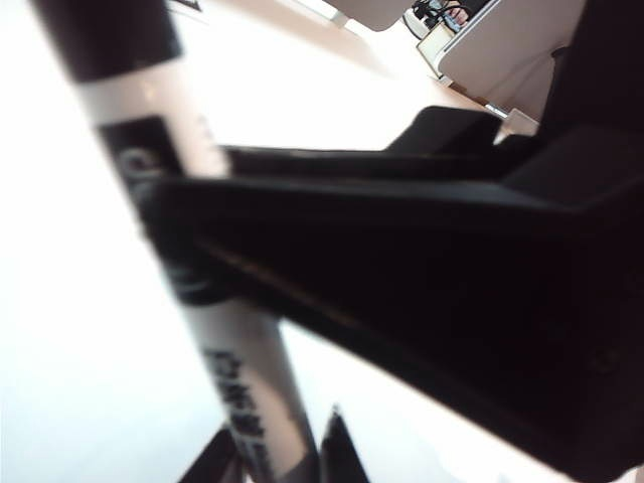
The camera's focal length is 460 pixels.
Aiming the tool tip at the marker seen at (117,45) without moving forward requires 0.6 inches left and 2.9 inches up.
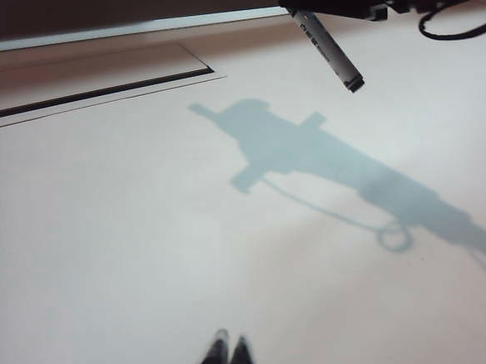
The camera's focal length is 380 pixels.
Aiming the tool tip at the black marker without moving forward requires 1.6 inches right and 2.3 inches up.
